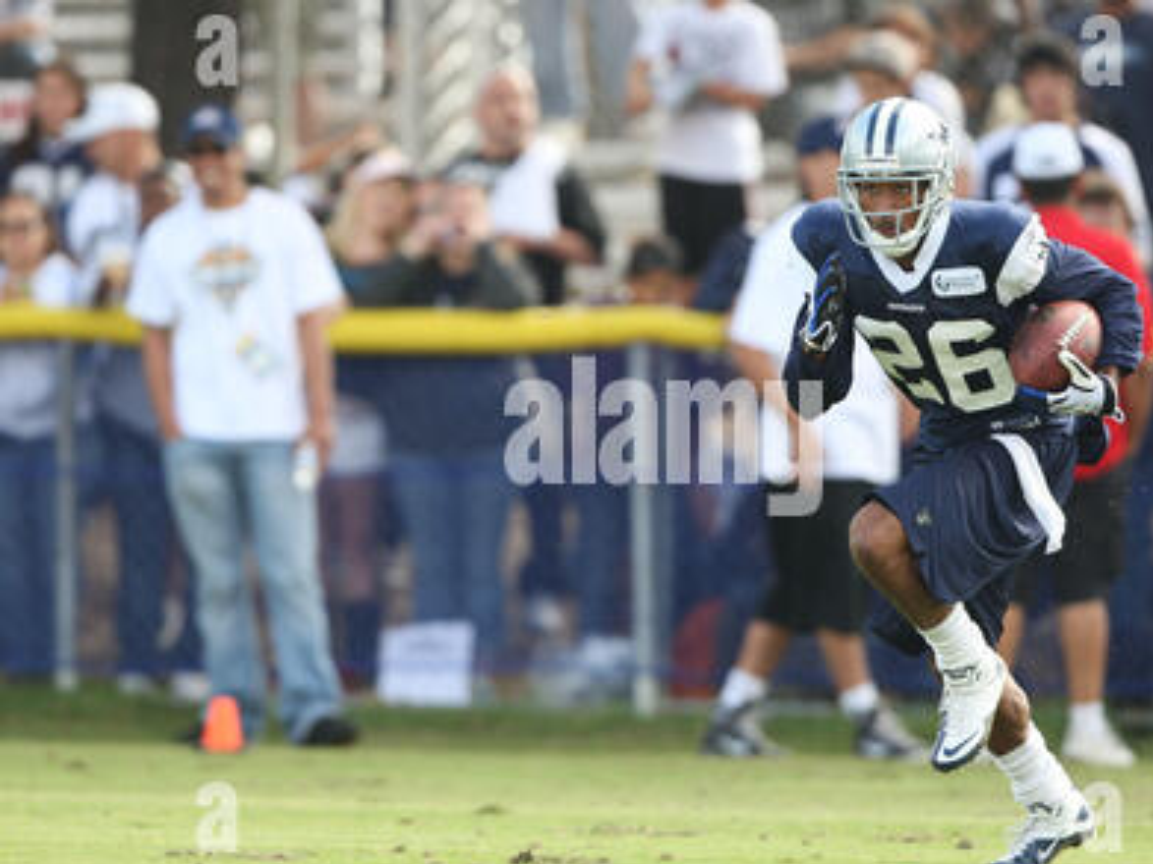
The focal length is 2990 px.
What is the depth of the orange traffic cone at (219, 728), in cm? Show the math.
Endpoints: (222, 694), (222, 754)
Real size ≈ 25.6 cm
Size in pixels = 754 − 694 = 60 px
Depth = focal length × real size / size in pixels = 2990 × 25.6 / 60 = 1275.7 cm
